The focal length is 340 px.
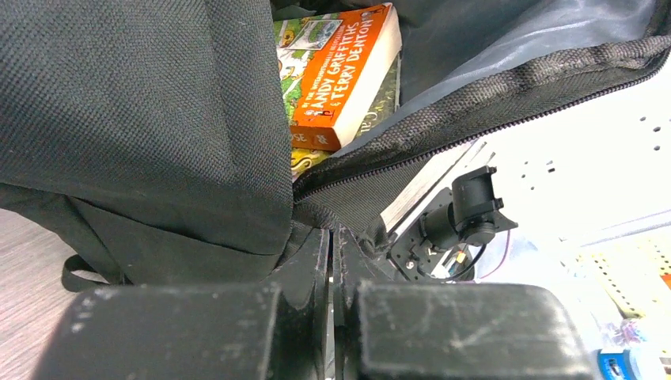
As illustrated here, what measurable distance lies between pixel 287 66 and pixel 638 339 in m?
0.866

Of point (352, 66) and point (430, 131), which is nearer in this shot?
point (430, 131)

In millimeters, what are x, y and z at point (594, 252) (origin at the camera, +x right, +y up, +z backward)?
(557, -133, -727)

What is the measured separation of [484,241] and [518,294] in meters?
0.458

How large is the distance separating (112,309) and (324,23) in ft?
0.978

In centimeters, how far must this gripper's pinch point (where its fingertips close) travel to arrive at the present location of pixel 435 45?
17.9

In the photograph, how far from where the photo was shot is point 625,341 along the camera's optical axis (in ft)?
2.230

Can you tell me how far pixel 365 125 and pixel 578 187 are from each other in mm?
294

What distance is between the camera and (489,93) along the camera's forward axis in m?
0.127

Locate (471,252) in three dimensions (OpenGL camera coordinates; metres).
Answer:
(0.230, -0.105, -0.579)

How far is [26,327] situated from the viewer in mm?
280

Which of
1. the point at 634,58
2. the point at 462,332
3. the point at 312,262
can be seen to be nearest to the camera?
the point at 462,332

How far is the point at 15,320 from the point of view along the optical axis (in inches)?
10.98

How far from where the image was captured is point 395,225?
52.6 cm

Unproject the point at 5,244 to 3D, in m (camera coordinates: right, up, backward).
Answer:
(-0.287, -0.046, -0.294)

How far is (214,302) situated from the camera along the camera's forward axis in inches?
1.33

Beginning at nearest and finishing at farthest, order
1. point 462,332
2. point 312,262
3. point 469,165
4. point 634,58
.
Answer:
1. point 462,332
2. point 312,262
3. point 634,58
4. point 469,165

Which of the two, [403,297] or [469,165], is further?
[469,165]

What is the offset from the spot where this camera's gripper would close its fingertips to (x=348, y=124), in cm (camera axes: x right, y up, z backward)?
(1.2, 6.4, -8.4)

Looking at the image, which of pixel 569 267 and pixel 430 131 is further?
pixel 569 267

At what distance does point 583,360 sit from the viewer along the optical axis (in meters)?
0.030

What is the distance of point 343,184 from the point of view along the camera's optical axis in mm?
154

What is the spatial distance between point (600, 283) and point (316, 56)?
81.2 centimetres

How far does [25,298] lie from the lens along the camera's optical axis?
0.287 metres

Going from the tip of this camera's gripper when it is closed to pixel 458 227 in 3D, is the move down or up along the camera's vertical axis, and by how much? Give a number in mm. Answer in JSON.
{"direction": "down", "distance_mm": 32}

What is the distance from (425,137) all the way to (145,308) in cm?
12.5

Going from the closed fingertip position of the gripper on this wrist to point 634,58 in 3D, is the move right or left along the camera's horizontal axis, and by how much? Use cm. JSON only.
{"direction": "right", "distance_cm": 11.3}
